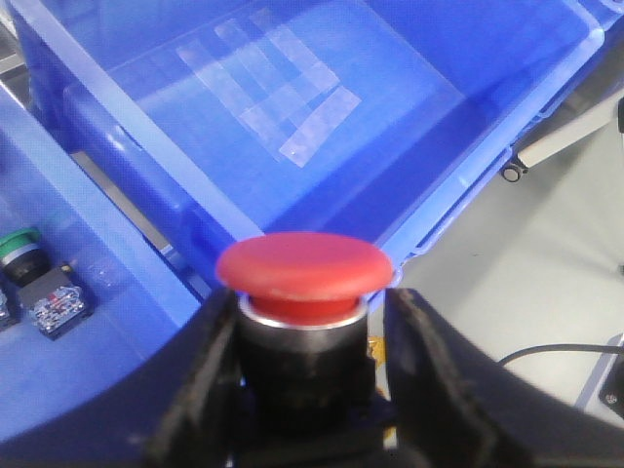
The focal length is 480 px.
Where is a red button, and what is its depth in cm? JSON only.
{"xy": [304, 278], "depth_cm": 8.3}
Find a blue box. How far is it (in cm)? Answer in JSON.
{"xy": [354, 117], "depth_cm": 54.1}
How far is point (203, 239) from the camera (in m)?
0.311
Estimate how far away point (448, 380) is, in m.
0.070
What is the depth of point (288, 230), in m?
0.456
